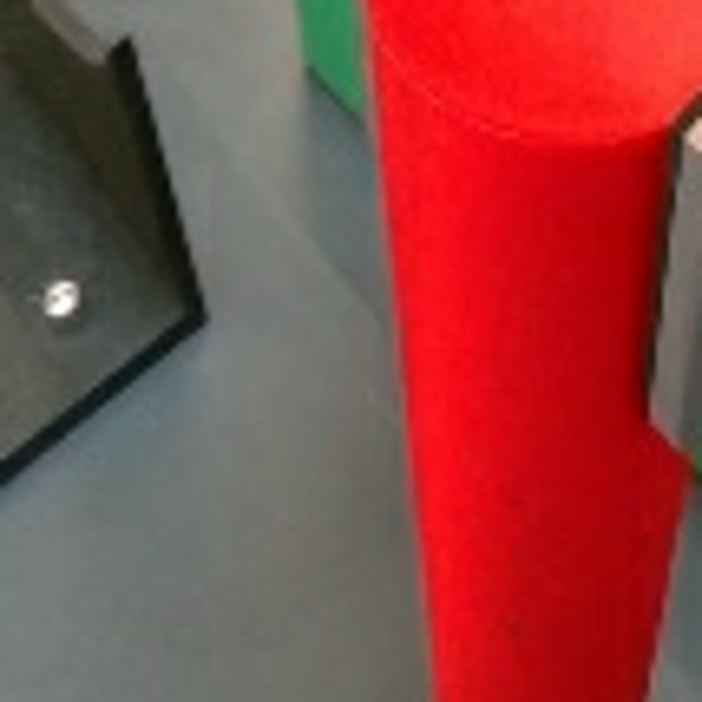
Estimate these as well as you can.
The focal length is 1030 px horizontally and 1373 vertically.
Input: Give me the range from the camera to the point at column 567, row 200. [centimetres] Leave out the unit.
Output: 12.3
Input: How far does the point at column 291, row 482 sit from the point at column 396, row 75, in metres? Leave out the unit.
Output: 0.157
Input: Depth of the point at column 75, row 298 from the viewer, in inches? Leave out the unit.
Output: 11.7
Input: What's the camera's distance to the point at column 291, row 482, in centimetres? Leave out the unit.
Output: 27.5
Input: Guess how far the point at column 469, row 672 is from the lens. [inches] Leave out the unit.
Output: 8.1
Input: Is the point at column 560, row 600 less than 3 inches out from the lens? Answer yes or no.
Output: no
